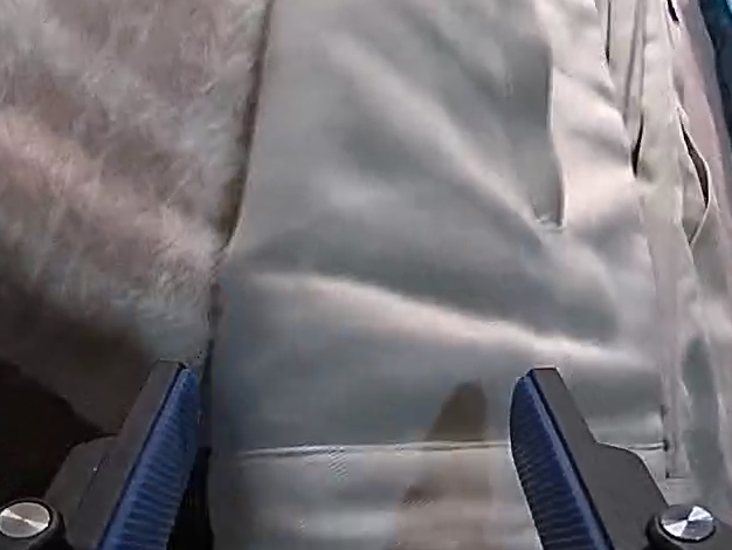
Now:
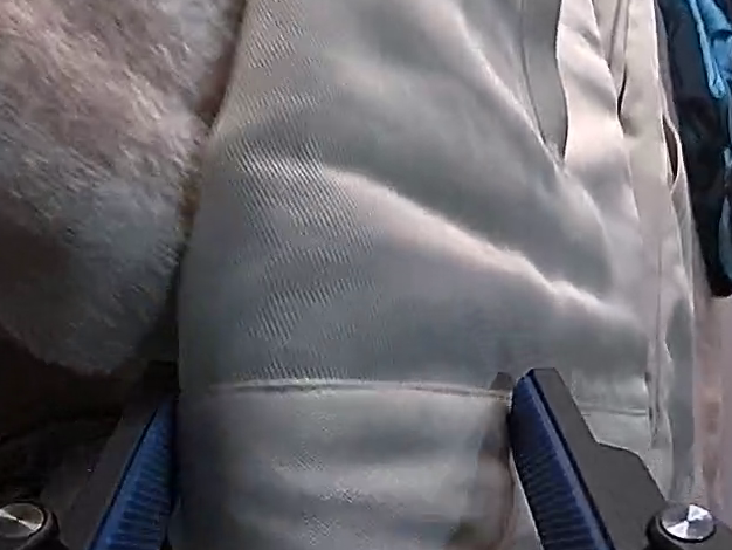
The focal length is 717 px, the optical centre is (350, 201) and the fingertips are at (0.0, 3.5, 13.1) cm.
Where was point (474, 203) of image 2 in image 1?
[457, 286]
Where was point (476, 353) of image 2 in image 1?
[462, 415]
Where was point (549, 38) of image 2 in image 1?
[538, 114]
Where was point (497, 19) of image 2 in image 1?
[481, 109]
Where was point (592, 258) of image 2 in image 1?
[592, 312]
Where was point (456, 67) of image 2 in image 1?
[433, 169]
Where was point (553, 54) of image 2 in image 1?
[545, 128]
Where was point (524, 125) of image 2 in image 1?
[507, 208]
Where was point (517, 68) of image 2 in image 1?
[505, 150]
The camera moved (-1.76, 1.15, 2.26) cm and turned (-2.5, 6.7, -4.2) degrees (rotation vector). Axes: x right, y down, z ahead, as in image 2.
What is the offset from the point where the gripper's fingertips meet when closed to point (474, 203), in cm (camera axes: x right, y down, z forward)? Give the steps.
In image 1: (457, 286)
Lens distortion: small
With the camera's turn undone = (457, 286) rotated by (2.5, -6.7, 4.2) degrees = (367, 258)
Disparity in x = 367 - 474 = -107 px
Pixels from centre = 367 - 350 = 17 px
Depth = (focal length * move right - pixels from centre * move ahead) / disparity = (717 * (-1.76) - 17 * 2.26) / (-107) = (-1261.92 - 38.42) / (-107) = -1300.34 / (-107) = 12.2 cm
Right of the camera = (x - centre x) * depth / focal length = (474 - 350) * 12.2 / 717 = 2.1 cm
Down from the camera = (y - centre y) * depth / focal length = (203 - 201) * 12.2 / 717 = 0.0 cm
From the fingertips = (right, down, depth) - fingertips = (2.1, 0.0, 12.2) - (0.0, 3.5, 13.1) = (2.1, -3.5, -0.9) cm
Between the fingers? no
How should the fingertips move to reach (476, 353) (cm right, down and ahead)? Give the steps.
In image 1: (462, 415)
Lens distortion: small
With the camera's turn undone = (462, 415) rotated by (2.5, -6.7, 4.2) degrees = (362, 384)
Disparity in x = 362 - 476 = -114 px
Pixels from centre = 362 - 350 = 12 px
Depth = (focal length * move right - pixels from centre * move ahead) / disparity = (717 * (-1.76) - 12 * 2.26) / (-114) = (-1261.92 - 27.12) / (-114) = -1289.04 / (-114) = 11.3 cm
Right of the camera = (x - centre x) * depth / focal length = (476 - 350) * 11.3 / 717 = 2.0 cm
Down from the camera = (y - centre y) * depth / focal length = (353 - 201) * 11.3 / 717 = 2.4 cm
From the fingertips = (right, down, depth) - fingertips = (2.0, 2.4, 11.3) - (0.0, 3.5, 13.1) = (2.0, -1.1, -1.8) cm
Between the fingers? maybe
